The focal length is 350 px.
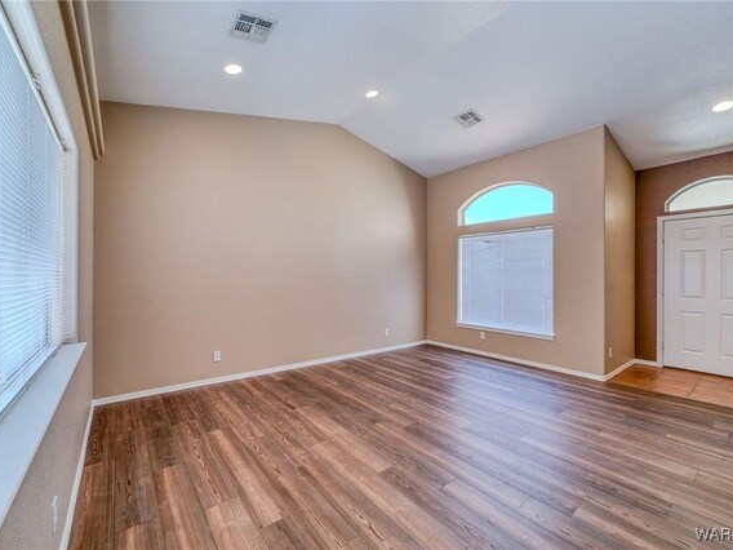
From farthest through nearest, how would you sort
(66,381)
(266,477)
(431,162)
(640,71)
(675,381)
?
(431,162)
(675,381)
(640,71)
(266,477)
(66,381)

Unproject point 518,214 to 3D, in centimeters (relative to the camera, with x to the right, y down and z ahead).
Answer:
(214, -85, 503)

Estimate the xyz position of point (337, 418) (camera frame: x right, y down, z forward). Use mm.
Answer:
(-264, 1275, 3076)

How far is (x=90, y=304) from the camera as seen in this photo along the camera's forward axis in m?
3.01

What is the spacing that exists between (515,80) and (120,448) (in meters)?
4.81

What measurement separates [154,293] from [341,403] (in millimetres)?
2288

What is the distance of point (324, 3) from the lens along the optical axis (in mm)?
2591

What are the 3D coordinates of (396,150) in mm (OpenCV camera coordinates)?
(464, -1954, 5494)

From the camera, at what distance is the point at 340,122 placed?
4.89 meters

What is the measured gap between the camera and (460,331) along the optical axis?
574 cm

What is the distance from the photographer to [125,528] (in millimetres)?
1740

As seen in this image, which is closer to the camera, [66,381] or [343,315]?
[66,381]

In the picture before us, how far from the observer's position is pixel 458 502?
199 cm

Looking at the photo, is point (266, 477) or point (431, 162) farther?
point (431, 162)

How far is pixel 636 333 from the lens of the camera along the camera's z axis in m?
5.08

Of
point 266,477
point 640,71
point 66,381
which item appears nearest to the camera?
point 66,381

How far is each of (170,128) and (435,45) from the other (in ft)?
9.41

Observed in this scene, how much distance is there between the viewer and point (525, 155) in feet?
15.9

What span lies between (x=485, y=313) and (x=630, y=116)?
297 centimetres

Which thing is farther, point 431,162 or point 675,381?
point 431,162

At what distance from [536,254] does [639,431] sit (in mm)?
2488

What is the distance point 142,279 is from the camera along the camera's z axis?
11.7 feet

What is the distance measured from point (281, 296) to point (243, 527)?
296 cm
